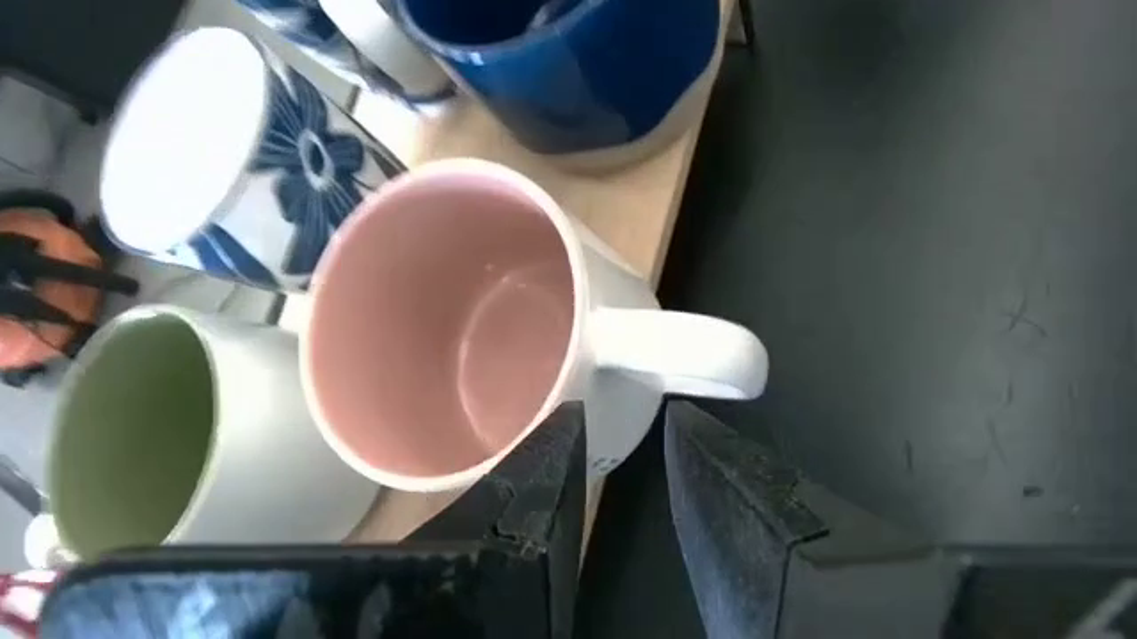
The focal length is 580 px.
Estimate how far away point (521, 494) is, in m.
0.07
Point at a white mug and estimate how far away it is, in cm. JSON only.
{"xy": [190, 460], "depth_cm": 25.3}
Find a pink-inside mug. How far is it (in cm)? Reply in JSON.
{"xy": [487, 320], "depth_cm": 22.0}
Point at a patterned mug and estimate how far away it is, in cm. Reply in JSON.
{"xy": [242, 165], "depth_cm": 17.7}
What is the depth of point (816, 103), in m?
0.27
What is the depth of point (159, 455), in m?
0.24
